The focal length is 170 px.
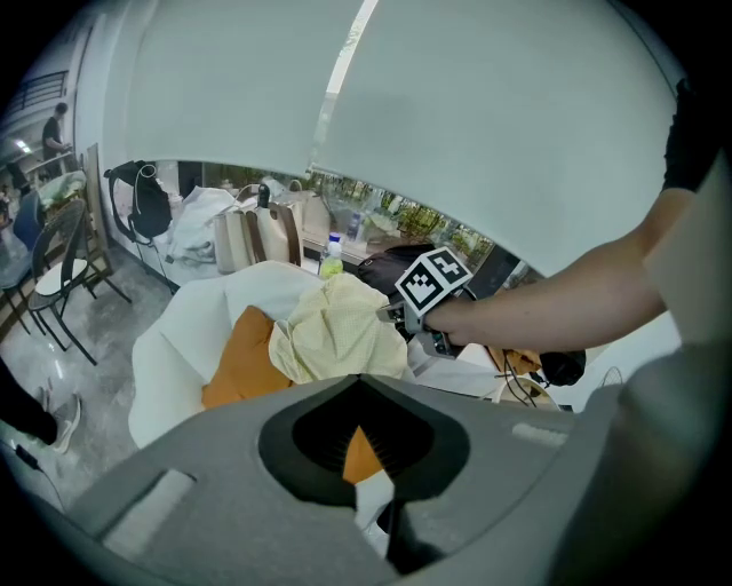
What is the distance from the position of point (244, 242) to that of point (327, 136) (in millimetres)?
431

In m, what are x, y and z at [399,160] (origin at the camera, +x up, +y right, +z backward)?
(0.396, 0.114, -0.452)

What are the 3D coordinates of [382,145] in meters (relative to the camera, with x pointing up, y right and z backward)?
(0.438, 0.061, -0.435)

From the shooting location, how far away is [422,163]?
0.443 meters

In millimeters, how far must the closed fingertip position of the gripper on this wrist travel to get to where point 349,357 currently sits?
277

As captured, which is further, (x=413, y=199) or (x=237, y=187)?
(x=237, y=187)

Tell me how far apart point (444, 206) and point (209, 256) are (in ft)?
2.750

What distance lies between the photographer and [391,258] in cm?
71.0

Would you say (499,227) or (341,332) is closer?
(341,332)

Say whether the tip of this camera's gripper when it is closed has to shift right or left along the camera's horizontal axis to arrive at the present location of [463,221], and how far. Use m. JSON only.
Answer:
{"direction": "right", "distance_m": 0.336}

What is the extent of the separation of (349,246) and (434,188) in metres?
0.557

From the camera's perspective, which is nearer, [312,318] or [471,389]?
[312,318]

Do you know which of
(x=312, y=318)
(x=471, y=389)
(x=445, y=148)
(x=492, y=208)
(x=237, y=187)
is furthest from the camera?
(x=237, y=187)

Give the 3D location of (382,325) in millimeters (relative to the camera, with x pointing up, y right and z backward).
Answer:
(-88, 49, -414)

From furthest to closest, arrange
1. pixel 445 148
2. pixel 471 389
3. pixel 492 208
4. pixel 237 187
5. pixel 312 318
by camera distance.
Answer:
1. pixel 237 187
2. pixel 471 389
3. pixel 492 208
4. pixel 445 148
5. pixel 312 318

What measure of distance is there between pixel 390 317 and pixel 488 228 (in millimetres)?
506

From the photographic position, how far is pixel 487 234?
1.698 feet

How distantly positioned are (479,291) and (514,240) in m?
0.284

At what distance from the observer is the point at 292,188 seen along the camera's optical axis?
893mm

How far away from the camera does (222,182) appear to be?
33.74 inches

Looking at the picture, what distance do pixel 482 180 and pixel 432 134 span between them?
0.681 ft

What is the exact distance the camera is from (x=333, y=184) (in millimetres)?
909

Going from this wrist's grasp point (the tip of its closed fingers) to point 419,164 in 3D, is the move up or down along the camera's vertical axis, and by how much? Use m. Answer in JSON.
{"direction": "up", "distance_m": 0.438}

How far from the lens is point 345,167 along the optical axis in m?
0.490

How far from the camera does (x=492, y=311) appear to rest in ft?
0.666

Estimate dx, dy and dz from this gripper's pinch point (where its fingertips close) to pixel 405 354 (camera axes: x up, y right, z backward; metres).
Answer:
(-0.116, 0.105, -0.321)

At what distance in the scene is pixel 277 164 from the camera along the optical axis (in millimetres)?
504
